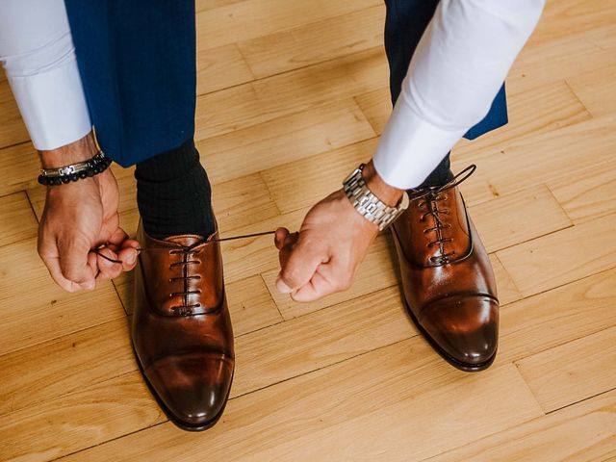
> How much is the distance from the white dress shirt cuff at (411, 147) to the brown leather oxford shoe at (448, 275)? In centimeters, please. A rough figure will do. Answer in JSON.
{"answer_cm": 27}
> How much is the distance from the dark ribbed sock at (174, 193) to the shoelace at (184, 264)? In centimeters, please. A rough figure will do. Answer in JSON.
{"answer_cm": 8}
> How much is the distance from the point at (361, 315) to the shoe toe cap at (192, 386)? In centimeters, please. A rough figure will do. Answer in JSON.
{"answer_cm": 22}
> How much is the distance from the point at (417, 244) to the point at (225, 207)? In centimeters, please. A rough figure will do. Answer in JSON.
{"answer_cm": 26}
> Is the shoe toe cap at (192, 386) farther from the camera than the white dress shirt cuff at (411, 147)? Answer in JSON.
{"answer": true}
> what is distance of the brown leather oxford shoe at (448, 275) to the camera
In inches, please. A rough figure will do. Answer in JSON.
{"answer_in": 52}
